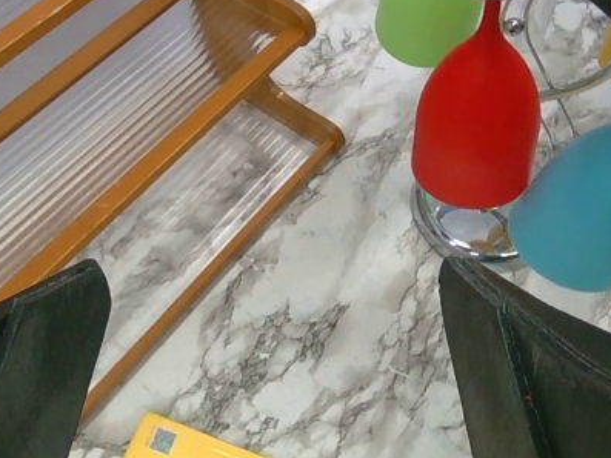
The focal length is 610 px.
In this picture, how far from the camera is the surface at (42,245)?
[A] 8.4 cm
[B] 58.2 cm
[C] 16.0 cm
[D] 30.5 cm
[B] 58.2 cm

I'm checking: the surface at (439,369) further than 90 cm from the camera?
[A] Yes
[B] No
[B] No

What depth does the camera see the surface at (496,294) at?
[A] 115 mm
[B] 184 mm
[A] 115 mm

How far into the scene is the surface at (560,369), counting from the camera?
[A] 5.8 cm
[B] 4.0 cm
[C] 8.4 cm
[C] 8.4 cm

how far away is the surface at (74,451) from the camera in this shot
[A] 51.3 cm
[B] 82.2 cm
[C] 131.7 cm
[A] 51.3 cm

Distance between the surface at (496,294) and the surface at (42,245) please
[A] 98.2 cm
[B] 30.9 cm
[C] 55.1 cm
[C] 55.1 cm

